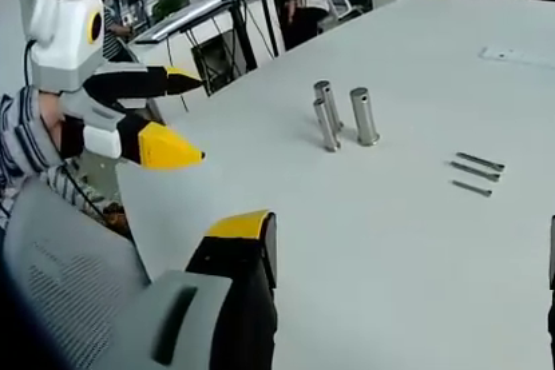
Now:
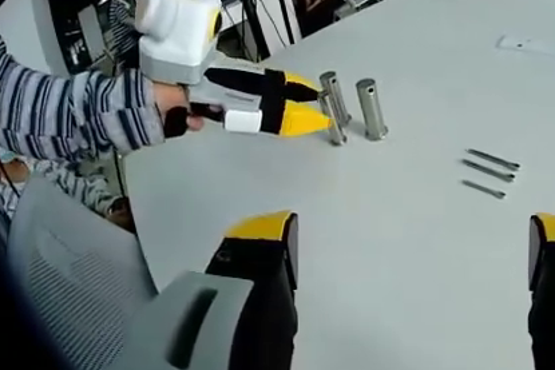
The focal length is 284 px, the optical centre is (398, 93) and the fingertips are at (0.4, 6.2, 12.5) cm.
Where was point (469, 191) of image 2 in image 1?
[457, 191]
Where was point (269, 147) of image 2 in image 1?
[264, 153]
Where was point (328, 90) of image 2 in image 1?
[322, 98]
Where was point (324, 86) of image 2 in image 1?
[318, 94]
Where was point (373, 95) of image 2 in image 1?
[366, 103]
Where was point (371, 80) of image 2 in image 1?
[364, 89]
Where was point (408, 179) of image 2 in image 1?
[400, 181]
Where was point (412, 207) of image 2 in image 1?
[405, 206]
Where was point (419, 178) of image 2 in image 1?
[410, 180]
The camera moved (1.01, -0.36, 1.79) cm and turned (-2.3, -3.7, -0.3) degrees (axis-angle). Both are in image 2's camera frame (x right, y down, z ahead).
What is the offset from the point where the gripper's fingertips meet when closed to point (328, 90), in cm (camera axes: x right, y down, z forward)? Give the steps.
Same point in image 1: (322, 98)
Lens distortion: small
Without the rotation = (322, 98) rotated by (2.3, 3.7, 0.3) degrees = (341, 86)
Disparity in x = 341 − 328 = 13 px
Pixels from centre = 341 − 398 = -57 px
Depth = (focal length × move right − pixels from centre × move ahead) / disparity = (284 × 1.01 − (-57) × 1.79) / 13 = (286.84 − (-102.03)) / 13 = 388.87 / 13 = 29.9 cm
Right of the camera ≈ -7.5 cm
Down from the camera ≈ -0.4 cm
Offset = (right, down, depth) − fingertips = (-7.5, -0.4, 29.9) − (0.4, 6.2, 12.5) = (-7.9, -6.6, 17.4) cm
Between the fingers? no
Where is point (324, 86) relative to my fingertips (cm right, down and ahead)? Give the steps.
Same point in image 1: (318, 94)
Lens distortion: small
Without the rotation = (318, 94) rotated by (2.3, 3.7, 0.3) degrees = (337, 82)
Disparity in x = 337 − 324 = 13 px
Pixels from centre = 337 − 398 = -61 px
Depth = (focal length × move right − pixels from centre × move ahead) / disparity = (284 × 1.01 − (-61) × 1.79) / 13 = (286.84 − (-109.19)) / 13 = 396.03 / 13 = 30.5 cm
Right of the camera ≈ -8.2 cm
Down from the camera ≈ -0.9 cm
Offset = (right, down, depth) − fingertips = (-8.2, -0.9, 30.5) − (0.4, 6.2, 12.5) = (-8.6, -7.1, 18.0) cm
Between the fingers? no
